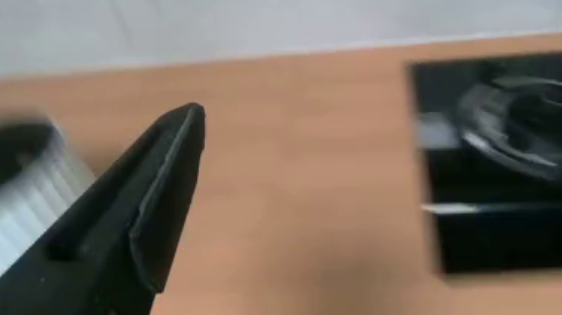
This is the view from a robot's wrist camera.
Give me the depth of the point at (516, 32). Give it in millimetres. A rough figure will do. 825 mm or so.
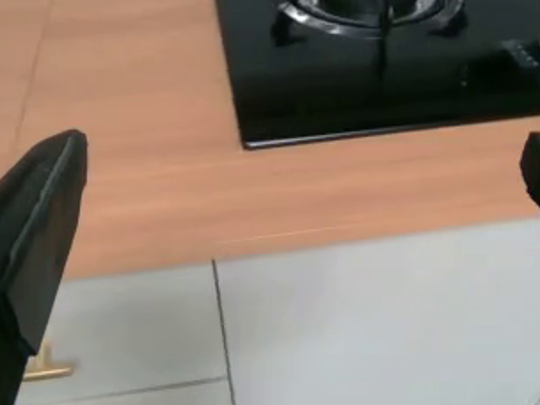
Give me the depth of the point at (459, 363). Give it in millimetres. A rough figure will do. 692 mm or so.
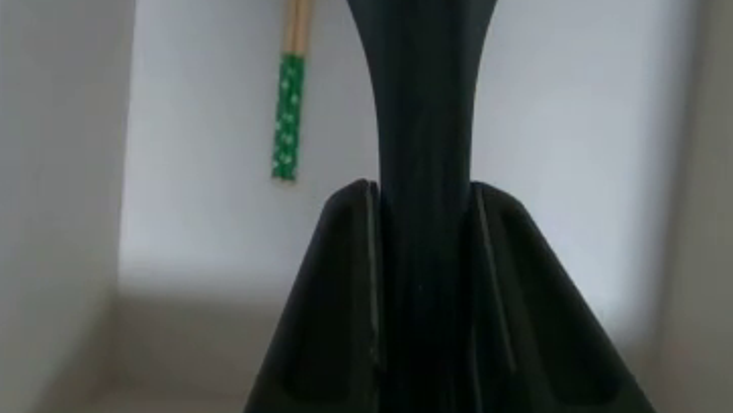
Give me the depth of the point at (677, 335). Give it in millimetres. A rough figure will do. 373 mm or so.
